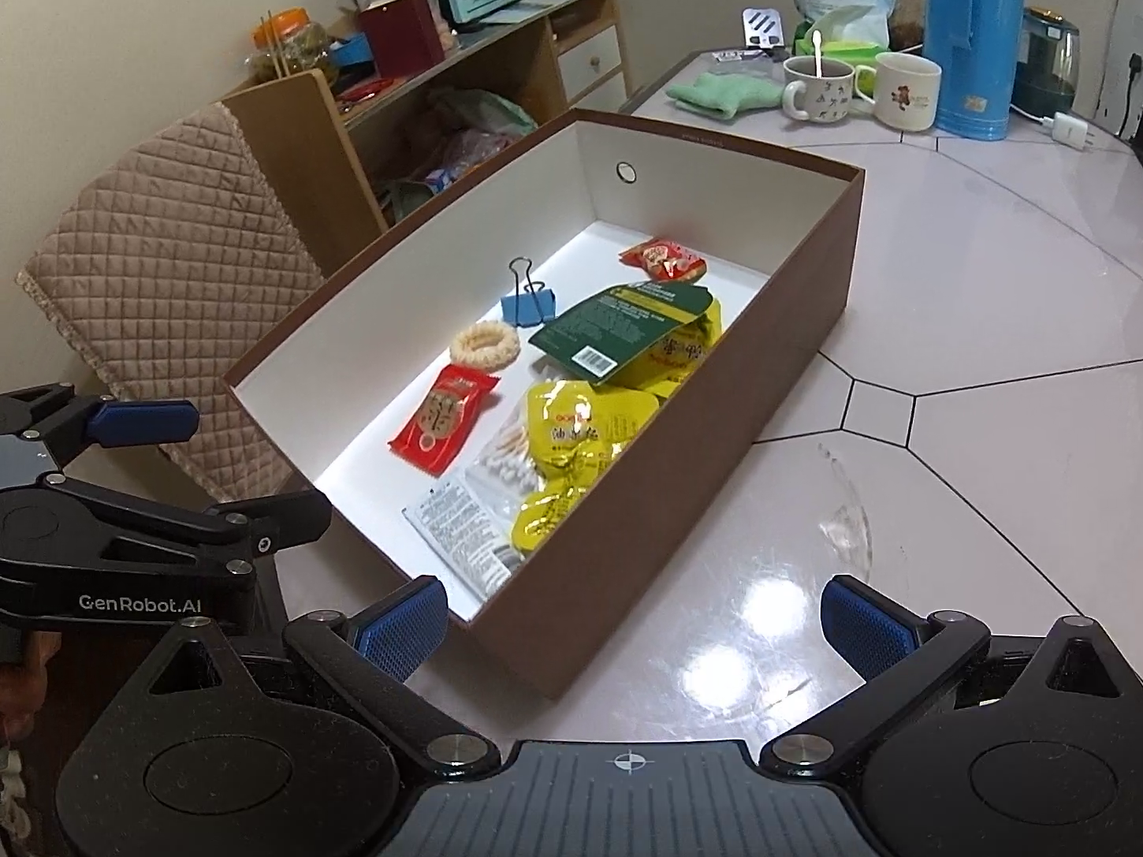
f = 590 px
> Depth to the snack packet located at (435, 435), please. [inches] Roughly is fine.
15 in
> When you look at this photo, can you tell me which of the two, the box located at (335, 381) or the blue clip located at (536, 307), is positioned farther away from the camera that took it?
the blue clip
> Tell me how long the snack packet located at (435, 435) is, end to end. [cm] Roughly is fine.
8 cm
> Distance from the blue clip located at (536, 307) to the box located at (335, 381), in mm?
160 mm
